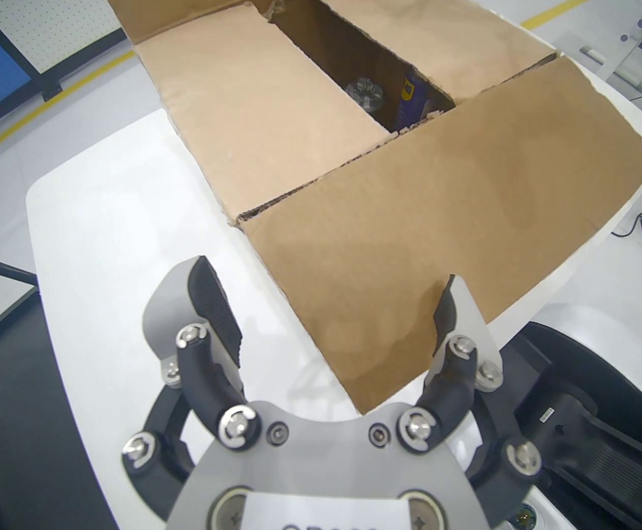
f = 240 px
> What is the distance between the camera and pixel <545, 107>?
156 mm
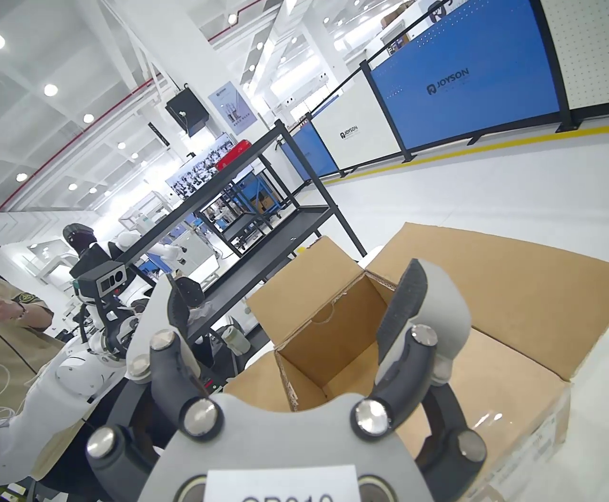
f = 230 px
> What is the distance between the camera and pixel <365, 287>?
445 mm
